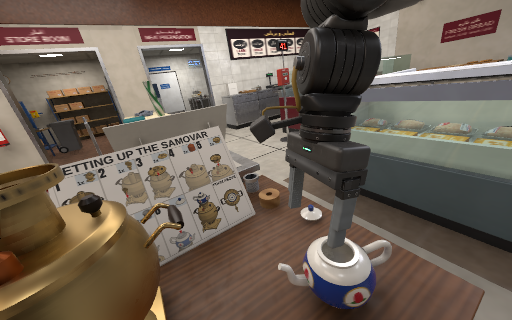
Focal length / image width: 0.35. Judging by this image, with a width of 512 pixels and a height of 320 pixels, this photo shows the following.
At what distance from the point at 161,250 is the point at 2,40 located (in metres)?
5.239

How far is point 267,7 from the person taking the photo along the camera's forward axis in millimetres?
5449

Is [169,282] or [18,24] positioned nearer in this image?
[169,282]

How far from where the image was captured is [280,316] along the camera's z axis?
0.329 metres

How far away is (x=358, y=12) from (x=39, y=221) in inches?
15.06

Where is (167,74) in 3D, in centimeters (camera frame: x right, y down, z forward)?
(-395.8, -382.4, 860.9)

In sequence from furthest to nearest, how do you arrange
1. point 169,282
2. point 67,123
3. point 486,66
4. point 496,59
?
point 67,123, point 496,59, point 486,66, point 169,282

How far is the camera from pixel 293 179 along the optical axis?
1.035ft

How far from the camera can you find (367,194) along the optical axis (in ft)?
5.576

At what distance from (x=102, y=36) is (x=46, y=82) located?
5246 millimetres

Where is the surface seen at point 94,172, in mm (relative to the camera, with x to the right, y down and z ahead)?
(-382, 30, 455)

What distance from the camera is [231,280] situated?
404 mm

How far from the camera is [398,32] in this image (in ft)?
17.857

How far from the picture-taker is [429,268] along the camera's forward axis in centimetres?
36.8

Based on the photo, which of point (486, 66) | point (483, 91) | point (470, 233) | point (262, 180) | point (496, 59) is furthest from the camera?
point (496, 59)

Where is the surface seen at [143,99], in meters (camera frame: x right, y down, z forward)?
(-2.572, -1.383, 4.401)

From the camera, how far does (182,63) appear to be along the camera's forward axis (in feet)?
29.204

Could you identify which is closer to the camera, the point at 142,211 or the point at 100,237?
the point at 100,237

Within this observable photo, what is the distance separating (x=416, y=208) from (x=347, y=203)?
1.619m

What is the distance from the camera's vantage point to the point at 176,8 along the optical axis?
430.3 centimetres

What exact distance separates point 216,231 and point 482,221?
1.475 metres

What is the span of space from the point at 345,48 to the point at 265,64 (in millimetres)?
6346

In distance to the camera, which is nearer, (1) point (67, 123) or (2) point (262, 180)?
(2) point (262, 180)
